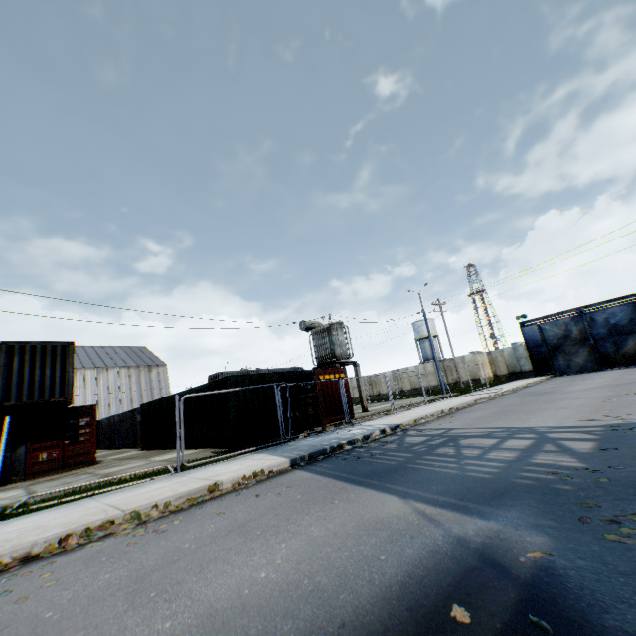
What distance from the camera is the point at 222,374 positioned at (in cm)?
3441

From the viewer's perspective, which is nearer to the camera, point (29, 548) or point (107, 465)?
point (29, 548)

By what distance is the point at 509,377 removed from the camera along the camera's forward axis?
35812 millimetres

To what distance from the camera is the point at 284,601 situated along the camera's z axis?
2.67 m

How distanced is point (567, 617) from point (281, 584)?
2197 mm

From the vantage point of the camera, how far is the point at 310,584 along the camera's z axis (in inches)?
112

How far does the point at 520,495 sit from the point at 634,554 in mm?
1570

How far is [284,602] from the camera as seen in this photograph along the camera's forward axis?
2.66 metres

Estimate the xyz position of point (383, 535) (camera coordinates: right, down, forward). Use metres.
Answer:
(0.73, 2.45, 3.59)

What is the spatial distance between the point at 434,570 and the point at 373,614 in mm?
732

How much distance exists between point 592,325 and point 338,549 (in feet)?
126

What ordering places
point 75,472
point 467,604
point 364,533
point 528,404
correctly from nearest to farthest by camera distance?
point 467,604 < point 364,533 < point 528,404 < point 75,472

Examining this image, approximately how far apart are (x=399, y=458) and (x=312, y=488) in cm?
234

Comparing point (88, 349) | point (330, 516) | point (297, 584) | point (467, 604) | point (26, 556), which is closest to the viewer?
point (467, 604)

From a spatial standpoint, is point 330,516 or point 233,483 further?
point 233,483

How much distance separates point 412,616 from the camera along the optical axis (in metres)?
2.25

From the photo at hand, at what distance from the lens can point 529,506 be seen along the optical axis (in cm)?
370

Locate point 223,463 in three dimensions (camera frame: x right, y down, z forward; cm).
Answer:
(-285, 438, 956)

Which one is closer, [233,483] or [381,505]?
[381,505]

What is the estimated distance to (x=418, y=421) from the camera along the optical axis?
13094 mm

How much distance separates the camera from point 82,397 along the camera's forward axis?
148ft

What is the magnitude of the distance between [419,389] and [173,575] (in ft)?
130

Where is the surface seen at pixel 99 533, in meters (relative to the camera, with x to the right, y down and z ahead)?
(-3.66, 3.61, 5.33)
